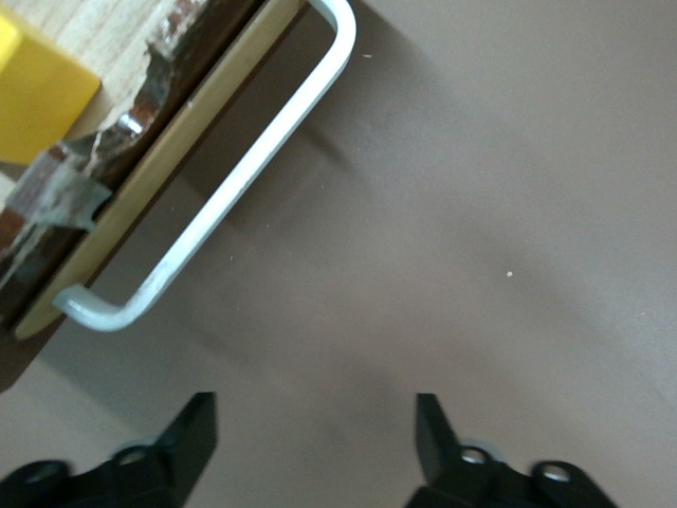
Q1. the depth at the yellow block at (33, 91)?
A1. 15.3 centimeters

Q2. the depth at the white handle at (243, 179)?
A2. 16.1 centimeters

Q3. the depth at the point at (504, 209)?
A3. 29.7 centimeters

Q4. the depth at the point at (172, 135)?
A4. 15.0 centimeters

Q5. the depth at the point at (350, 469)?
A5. 31.9 centimeters

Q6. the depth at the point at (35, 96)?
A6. 15.5 centimeters

